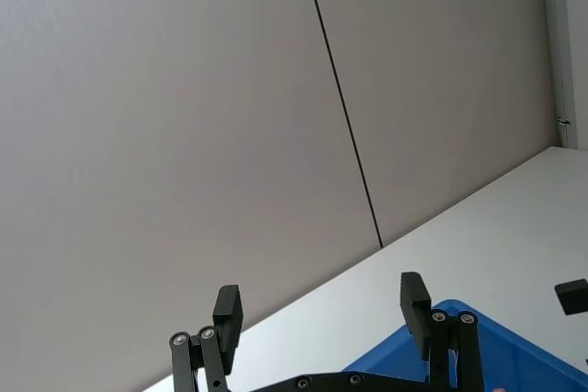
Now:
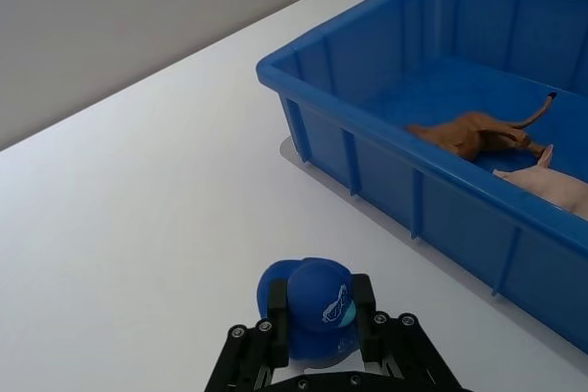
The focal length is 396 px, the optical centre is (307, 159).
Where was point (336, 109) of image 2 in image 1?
out of view
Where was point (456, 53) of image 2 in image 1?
hidden
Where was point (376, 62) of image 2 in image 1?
hidden
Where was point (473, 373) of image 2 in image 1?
out of view
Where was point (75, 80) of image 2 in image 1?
[170, 352]
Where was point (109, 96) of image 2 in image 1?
hidden
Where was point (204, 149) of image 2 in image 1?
out of view
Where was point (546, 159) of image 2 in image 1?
out of view
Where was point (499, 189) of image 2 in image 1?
out of view
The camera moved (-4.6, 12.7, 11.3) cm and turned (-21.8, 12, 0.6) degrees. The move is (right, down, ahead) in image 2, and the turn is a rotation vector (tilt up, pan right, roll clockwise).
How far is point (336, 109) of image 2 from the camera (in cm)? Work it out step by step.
Match in image 1: out of view, so can't triangulate
Depth ≈ 18.3 cm
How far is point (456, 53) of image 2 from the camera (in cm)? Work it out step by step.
Match in image 1: hidden, so can't triangulate
Depth ≈ 31.6 cm
